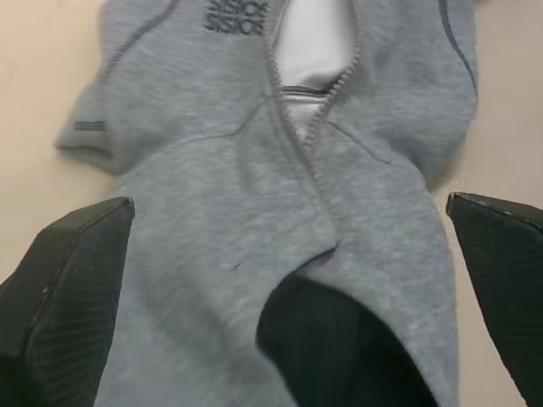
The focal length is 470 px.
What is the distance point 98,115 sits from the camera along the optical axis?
10.27 inches

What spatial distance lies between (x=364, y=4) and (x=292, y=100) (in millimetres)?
75

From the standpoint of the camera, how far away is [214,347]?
0.557ft

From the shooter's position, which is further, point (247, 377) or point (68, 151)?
point (68, 151)

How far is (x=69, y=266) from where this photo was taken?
0.068m

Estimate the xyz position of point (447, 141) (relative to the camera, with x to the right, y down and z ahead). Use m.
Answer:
(0.097, -0.034, 0.261)

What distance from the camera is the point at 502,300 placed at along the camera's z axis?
87 mm

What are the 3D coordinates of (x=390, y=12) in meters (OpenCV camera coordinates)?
(0.069, -0.111, 0.267)

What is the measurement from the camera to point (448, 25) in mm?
284

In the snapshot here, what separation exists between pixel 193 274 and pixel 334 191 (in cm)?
8.2

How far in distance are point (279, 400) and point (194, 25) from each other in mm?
204

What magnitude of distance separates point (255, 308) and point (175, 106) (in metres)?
0.117

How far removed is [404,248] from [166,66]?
0.155 meters

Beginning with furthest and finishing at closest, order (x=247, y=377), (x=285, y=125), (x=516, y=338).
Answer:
(x=285, y=125), (x=247, y=377), (x=516, y=338)

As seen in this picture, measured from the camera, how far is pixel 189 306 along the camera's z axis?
6.92 inches

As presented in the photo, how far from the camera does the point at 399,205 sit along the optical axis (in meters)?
0.229

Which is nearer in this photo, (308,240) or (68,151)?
(308,240)

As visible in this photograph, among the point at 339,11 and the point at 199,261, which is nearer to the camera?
the point at 199,261

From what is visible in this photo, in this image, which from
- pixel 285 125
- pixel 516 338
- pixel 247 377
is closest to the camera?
pixel 516 338

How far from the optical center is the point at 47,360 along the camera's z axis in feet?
0.196

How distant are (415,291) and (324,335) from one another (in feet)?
0.150

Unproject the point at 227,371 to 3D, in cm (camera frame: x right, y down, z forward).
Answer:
(-1.6, 6.0, 16.7)

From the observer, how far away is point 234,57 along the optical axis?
0.253 m
